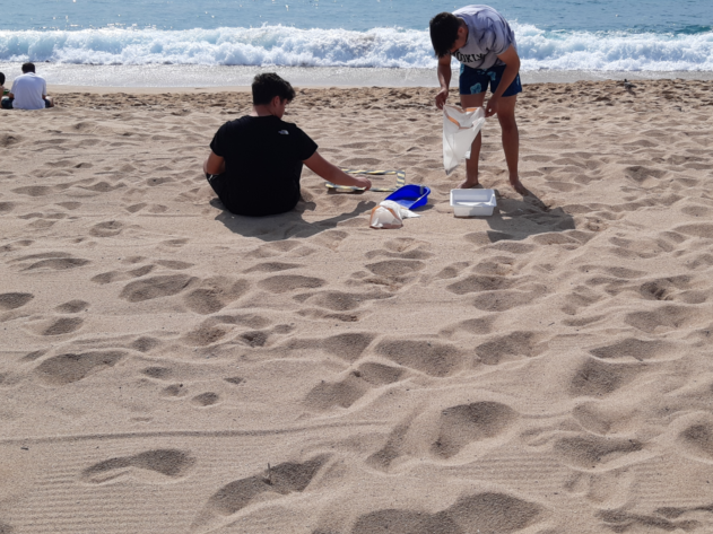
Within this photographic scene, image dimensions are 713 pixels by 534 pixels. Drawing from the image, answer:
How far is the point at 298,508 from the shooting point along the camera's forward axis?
2291 mm

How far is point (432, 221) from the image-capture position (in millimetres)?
4622

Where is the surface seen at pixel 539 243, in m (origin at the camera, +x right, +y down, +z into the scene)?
(1.02, -0.13, 4.21)

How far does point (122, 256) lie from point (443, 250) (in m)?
1.69

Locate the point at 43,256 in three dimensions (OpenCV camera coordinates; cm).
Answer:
(-161, -6, 411)

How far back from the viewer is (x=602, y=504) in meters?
2.24

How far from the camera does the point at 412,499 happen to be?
230cm

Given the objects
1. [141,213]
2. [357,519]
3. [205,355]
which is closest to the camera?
[357,519]

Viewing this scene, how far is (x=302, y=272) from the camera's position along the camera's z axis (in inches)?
152

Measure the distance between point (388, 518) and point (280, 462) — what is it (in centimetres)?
43

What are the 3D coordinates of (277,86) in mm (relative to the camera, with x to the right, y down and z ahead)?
(-470, -1084, 4573)

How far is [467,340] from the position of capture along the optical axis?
317 centimetres

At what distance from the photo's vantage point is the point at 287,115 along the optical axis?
8414 millimetres

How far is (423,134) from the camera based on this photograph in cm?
701

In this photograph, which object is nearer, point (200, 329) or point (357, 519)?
point (357, 519)

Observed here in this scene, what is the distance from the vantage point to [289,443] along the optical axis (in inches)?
102

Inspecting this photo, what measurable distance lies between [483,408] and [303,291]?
1.25 m

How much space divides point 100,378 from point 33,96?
7041 mm

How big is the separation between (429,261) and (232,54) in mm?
12817

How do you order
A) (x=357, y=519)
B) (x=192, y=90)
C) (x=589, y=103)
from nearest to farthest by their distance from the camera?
1. (x=357, y=519)
2. (x=589, y=103)
3. (x=192, y=90)

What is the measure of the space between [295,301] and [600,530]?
1.83m

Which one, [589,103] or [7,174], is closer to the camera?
[7,174]
